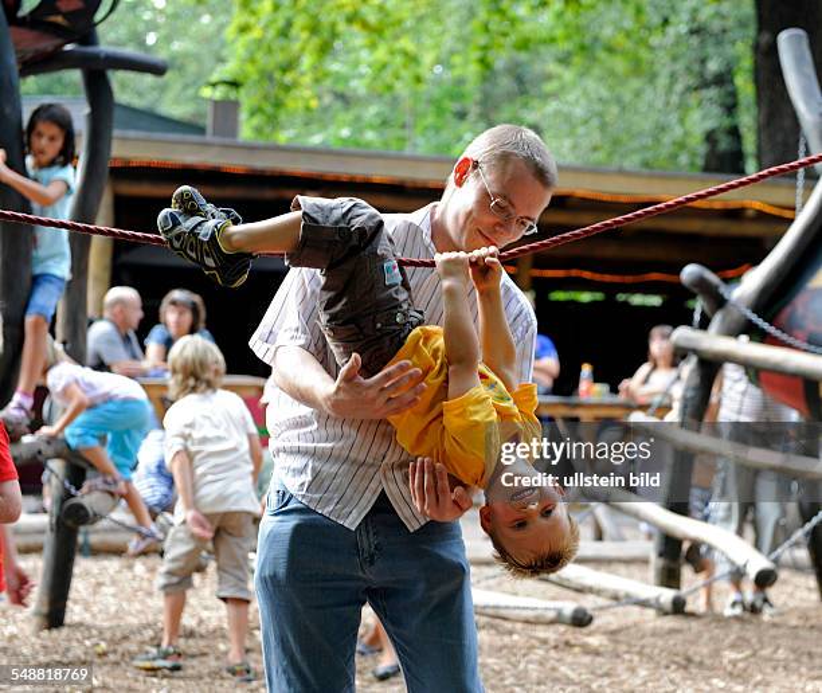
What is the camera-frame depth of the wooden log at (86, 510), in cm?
576.2
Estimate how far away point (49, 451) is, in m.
5.848
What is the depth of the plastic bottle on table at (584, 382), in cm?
1199.2
